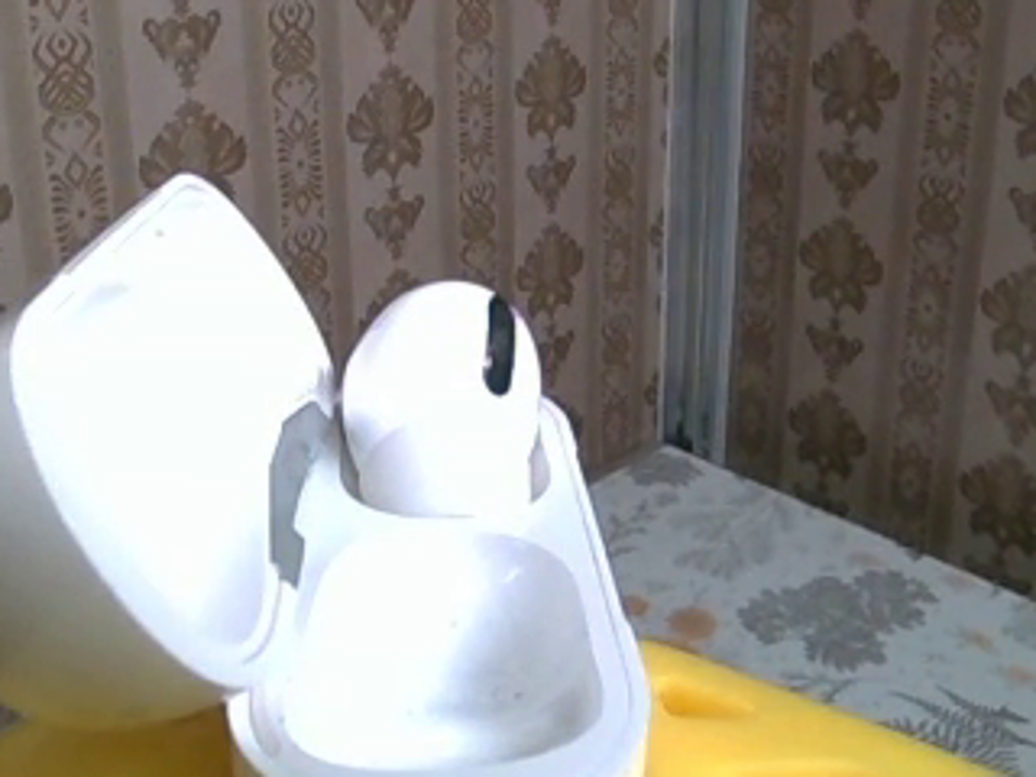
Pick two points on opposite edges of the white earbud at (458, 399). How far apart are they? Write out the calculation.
Physical span ≈ 1.4 cm
Opposite edges: (344, 399), (539, 399)
Span in pixels = 539 − 344 = 195 px
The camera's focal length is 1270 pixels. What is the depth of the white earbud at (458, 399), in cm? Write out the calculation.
Distance = focal length × physical span ÷ span in pixels = 1270 × 1.4 ÷ 195 = 9.1 cm
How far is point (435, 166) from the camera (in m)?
0.827
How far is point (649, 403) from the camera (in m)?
1.032
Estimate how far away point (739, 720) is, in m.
0.074
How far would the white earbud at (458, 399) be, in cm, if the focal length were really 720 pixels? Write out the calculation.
Distance = focal length × physical span ÷ span in pixels = 720 × 1.4 ÷ 195 = 5.2 cm
